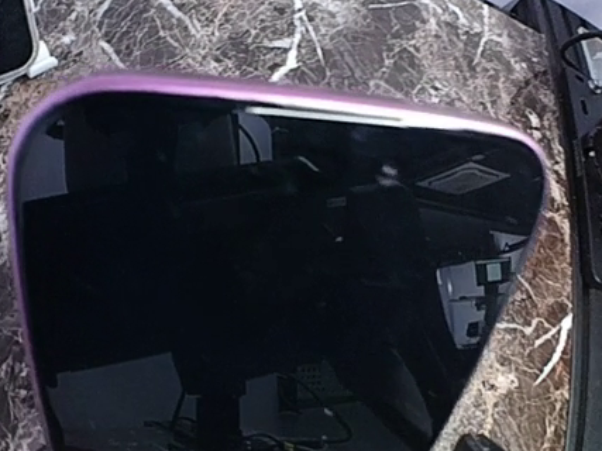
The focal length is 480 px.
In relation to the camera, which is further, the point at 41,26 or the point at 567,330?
the point at 567,330

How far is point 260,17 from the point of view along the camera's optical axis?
0.941ft

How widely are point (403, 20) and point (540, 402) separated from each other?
271mm

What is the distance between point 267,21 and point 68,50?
0.12 m

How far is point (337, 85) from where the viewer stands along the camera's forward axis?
28.3 cm

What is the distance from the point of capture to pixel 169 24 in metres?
0.27

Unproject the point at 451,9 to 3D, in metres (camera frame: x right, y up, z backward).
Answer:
(0.126, 0.174, -0.355)

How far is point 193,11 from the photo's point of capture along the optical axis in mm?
273

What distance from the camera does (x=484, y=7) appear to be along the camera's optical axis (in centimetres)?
37.4

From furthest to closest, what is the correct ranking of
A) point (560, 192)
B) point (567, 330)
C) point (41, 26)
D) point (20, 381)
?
point (560, 192) → point (567, 330) → point (41, 26) → point (20, 381)

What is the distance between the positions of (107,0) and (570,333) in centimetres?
35.4

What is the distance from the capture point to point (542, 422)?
0.24 meters

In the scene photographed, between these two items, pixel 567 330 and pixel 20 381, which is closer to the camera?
pixel 20 381

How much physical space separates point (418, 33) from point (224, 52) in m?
0.15

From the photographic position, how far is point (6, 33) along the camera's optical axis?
192 millimetres

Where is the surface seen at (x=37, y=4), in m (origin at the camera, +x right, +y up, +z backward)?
(-0.159, 0.136, -0.243)

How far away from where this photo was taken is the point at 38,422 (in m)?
0.17

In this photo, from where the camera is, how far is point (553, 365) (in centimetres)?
25.6

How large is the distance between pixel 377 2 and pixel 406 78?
7.2 centimetres

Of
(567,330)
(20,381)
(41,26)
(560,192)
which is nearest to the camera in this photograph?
(20,381)

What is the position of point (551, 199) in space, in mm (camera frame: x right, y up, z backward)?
(174, 17, -305)

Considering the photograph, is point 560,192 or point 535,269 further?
point 560,192

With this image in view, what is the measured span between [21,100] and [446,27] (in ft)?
0.99
